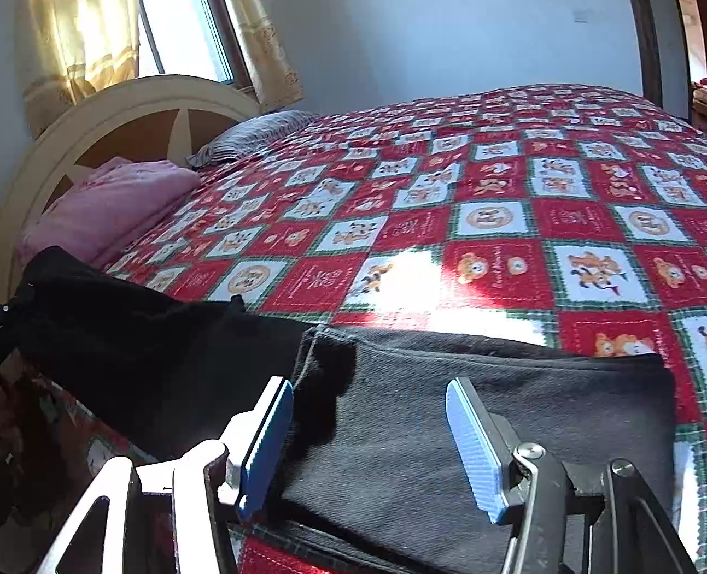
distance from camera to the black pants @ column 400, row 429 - 7.2 inches
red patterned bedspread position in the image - column 527, row 224
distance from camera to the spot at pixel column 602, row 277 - 8.7 inches
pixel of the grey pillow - column 253, row 135
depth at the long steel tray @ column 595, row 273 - Can't see any long steel tray
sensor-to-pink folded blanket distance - 26.9 inches
